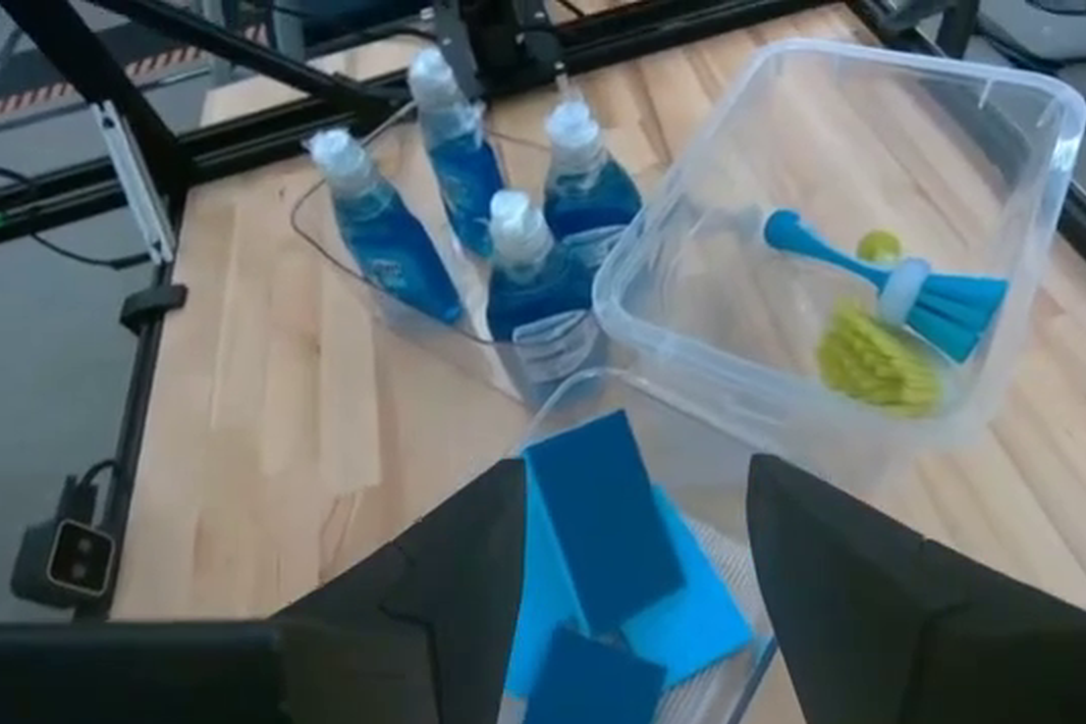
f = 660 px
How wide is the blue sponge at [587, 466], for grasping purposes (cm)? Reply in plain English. Side to side, the width of the blue sponge at [587, 466] is about 5.7 cm.
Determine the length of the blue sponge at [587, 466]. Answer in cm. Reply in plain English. At its longest, the blue sponge at [587, 466] measures roughly 10.3 cm.
